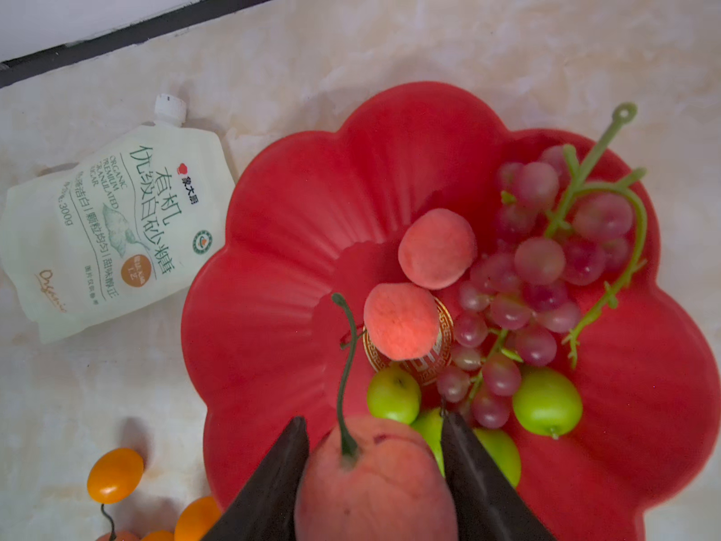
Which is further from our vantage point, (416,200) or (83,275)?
(83,275)

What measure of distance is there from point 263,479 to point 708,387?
6.51 inches

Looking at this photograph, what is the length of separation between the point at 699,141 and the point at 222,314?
0.289 m

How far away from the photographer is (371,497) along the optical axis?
0.231 ft

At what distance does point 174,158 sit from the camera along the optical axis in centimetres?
23.7

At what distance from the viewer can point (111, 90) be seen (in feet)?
0.905

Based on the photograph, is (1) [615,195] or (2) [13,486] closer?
(1) [615,195]

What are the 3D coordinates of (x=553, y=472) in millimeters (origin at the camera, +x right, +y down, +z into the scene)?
(98, 95, 153)

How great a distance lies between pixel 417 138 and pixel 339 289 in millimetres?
104

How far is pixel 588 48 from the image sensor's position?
0.171 m

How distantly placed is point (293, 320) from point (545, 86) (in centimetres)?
21.4

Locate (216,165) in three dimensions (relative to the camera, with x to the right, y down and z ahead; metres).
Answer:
(-0.107, -0.074, 0.231)

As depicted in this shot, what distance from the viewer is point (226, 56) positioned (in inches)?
9.56

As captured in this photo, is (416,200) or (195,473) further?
(195,473)

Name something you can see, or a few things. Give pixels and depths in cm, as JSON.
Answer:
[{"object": "gold emblem", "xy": [426, 368], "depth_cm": 19.3}, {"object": "fruit bowl", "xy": [281, 235], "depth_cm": 19.2}]

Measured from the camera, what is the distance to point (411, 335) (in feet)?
0.522

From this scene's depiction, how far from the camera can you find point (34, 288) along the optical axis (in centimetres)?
25.9

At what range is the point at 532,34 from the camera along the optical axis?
0.180 meters
